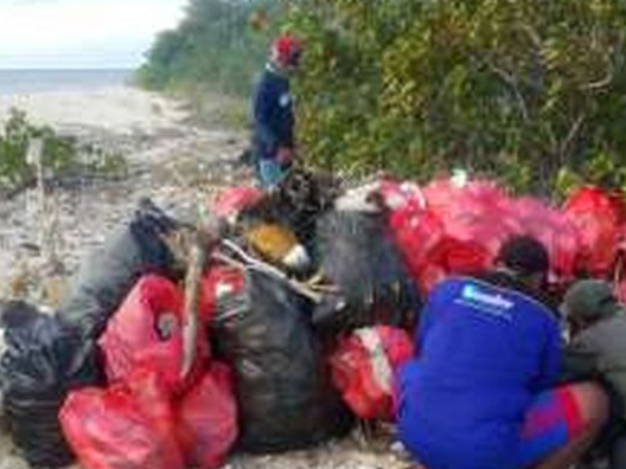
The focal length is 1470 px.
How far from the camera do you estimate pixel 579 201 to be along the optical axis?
24.3ft

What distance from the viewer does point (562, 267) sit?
22.7 feet

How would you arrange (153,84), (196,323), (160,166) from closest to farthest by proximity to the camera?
(196,323), (160,166), (153,84)

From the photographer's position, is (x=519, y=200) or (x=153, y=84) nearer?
(x=519, y=200)

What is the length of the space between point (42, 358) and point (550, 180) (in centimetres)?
467

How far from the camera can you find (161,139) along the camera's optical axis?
835 inches

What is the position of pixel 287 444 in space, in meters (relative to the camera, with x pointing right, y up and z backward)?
(-0.11, -0.89, -6.21)

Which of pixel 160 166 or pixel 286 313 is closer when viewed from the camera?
pixel 286 313

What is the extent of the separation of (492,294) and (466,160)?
4837 millimetres

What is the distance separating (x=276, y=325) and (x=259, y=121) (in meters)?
3.69

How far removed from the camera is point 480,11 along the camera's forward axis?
936 cm

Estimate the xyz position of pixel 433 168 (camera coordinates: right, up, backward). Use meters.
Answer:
(0.83, 0.45, -10.13)

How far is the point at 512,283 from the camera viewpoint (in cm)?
569

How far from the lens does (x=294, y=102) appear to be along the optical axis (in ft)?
34.1

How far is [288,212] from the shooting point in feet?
22.7

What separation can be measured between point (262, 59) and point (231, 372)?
91.2ft

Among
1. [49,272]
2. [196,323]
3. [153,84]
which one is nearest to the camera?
[196,323]

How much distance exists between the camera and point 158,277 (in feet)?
21.4

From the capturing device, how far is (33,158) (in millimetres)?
9956

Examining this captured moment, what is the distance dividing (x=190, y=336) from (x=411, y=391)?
1001 millimetres

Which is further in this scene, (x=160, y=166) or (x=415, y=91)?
(x=160, y=166)

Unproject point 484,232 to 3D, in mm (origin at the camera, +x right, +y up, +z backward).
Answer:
(776, 8, -6653)

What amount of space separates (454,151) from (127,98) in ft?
82.8
